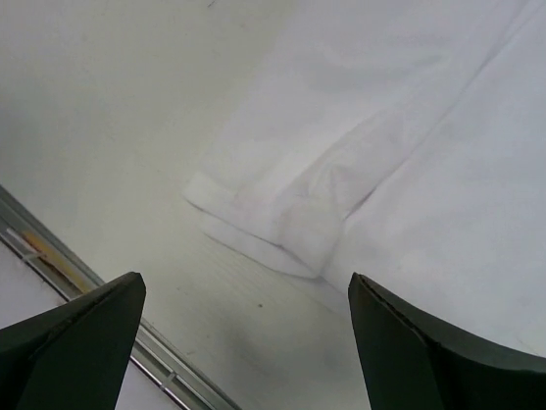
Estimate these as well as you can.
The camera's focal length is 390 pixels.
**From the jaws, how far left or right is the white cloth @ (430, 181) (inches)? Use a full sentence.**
The left-right offset of the white cloth @ (430, 181) with respect to the end effector is 4.1 in right.

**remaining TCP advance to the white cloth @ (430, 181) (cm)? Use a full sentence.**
The fingertips would come level with the white cloth @ (430, 181) after a forward move of 8.8 cm.

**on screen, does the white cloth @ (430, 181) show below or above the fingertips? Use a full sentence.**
In the camera image, the white cloth @ (430, 181) is above the fingertips.

